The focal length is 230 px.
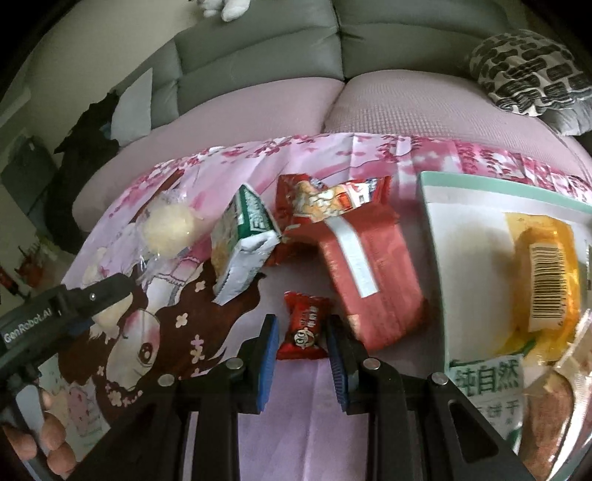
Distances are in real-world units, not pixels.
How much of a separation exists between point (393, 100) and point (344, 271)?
1.261ft

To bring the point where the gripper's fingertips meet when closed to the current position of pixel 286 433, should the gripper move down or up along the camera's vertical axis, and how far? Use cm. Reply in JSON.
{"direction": "down", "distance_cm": 5.7}

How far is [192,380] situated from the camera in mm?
69

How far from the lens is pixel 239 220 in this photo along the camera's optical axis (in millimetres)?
133

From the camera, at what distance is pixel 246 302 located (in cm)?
15.1

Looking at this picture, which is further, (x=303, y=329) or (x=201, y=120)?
(x=201, y=120)

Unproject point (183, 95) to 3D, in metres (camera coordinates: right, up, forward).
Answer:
(-0.558, 0.793, 0.764)

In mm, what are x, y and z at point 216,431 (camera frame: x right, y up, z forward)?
(-23, -46, 46)

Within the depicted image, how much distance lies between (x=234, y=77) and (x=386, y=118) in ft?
2.402

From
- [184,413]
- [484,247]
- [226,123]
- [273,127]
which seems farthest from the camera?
[226,123]

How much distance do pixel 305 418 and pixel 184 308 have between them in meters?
0.121

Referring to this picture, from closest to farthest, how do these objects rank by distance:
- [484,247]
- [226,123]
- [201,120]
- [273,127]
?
1. [484,247]
2. [273,127]
3. [226,123]
4. [201,120]

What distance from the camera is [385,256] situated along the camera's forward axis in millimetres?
101

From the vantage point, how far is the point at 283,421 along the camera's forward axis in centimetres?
10.2

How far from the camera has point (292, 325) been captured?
11.9 centimetres

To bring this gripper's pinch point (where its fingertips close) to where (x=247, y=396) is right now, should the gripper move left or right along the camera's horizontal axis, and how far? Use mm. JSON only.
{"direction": "left", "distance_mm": 19}

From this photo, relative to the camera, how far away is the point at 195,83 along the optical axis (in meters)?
0.709

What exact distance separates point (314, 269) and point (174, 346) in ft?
0.392

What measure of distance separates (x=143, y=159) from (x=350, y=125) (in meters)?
0.578

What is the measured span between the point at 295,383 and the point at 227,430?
73 mm

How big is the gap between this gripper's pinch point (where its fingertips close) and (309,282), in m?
0.030

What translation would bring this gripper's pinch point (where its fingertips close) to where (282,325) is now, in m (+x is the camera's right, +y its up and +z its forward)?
(-0.012, -0.003, 0.007)

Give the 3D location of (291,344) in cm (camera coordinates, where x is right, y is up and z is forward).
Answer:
(-0.5, -4.4, 11.4)

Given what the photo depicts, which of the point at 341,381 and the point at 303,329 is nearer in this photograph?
the point at 341,381

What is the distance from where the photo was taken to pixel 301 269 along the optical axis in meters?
0.156

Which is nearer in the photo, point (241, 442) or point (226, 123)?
point (241, 442)

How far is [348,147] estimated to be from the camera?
0.232m
